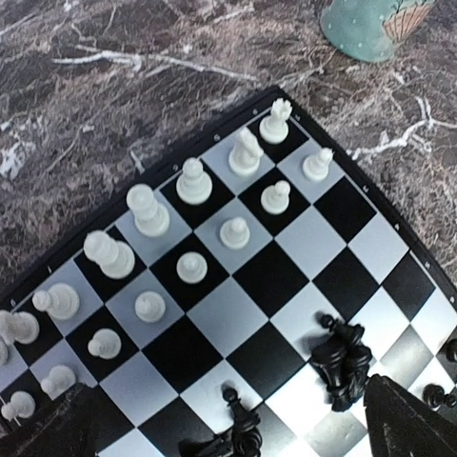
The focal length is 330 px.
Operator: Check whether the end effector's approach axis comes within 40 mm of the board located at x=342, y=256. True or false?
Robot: false
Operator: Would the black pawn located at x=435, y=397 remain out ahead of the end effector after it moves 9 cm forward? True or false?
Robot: false
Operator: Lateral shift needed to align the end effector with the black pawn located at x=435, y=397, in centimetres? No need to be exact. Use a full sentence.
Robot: Seen from the wrist camera, the black pawn located at x=435, y=397 is offset from the fingertips by 13 cm to the right.
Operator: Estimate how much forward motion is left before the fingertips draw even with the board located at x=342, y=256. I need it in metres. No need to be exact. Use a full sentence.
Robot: Only counting the approach direction, the board located at x=342, y=256 is forward of the fingertip plane by 0.10 m.
